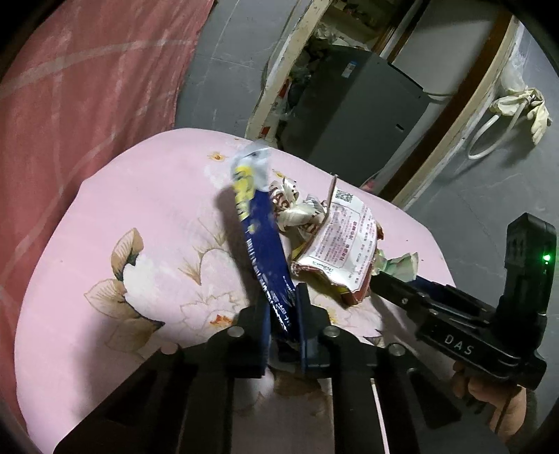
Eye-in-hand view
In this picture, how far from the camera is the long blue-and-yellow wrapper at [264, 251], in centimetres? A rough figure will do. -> Roughly 12 cm
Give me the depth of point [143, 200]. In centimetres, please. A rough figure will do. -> Roughly 12 cm
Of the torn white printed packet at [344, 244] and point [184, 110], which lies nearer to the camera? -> The torn white printed packet at [344, 244]
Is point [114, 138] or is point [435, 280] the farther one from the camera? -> Point [435, 280]
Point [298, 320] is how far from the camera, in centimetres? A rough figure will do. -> Roughly 9 cm
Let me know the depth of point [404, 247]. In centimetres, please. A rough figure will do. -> Roughly 23 cm
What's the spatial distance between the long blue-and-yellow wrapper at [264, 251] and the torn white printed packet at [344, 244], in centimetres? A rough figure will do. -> Roughly 5 cm
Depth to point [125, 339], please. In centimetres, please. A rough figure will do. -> Roughly 7 cm
